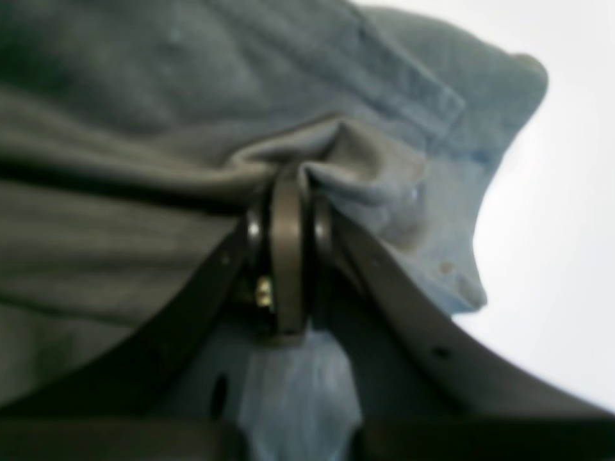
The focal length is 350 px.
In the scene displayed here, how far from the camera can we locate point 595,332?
0.231m

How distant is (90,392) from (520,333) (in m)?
0.205

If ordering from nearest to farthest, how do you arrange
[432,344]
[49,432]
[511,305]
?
[49,432], [432,344], [511,305]

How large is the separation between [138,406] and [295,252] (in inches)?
2.05

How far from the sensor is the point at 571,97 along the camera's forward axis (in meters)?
0.182

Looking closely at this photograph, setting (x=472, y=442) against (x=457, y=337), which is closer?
(x=472, y=442)

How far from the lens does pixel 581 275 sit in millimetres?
211

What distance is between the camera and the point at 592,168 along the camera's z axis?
0.655 ft

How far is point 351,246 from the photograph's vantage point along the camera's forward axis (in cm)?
8.7

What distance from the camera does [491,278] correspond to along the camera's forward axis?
17.3 cm

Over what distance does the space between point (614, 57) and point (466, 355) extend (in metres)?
0.228

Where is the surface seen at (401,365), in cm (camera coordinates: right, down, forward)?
(1.6, 2.3, 6.1)

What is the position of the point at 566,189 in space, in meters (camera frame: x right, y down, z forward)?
(0.138, -0.022, 0.191)

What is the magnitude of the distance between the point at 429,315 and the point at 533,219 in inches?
5.93

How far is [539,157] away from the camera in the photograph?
0.177m

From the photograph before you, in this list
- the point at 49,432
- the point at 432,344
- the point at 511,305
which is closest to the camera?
the point at 49,432

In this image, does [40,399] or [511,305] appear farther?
[511,305]

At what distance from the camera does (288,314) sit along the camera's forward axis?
9.5cm

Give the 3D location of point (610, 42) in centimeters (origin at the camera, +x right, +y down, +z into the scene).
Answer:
(16.2, -10.0, 19.0)

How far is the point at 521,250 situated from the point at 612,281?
10.3 cm

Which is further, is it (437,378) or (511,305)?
(511,305)

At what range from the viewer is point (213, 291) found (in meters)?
0.071
